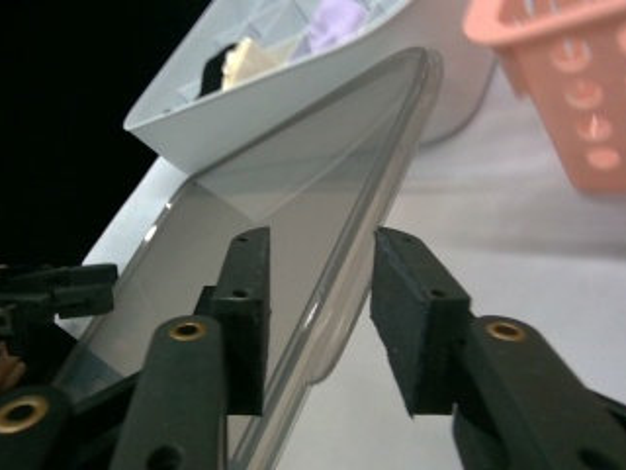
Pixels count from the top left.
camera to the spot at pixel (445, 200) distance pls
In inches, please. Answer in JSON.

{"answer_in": 8.2}

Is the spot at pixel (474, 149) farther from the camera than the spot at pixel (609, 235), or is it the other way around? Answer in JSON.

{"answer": "spot at pixel (474, 149)"}

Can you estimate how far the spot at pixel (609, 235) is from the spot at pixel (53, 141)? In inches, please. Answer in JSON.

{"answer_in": 29.1}

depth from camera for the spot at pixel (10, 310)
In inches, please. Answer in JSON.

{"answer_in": 10.9}

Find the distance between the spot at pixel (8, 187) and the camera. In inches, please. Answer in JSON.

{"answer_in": 24.7}

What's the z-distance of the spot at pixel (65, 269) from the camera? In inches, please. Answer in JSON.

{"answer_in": 14.1}

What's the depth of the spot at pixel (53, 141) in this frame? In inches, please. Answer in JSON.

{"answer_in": 25.8}

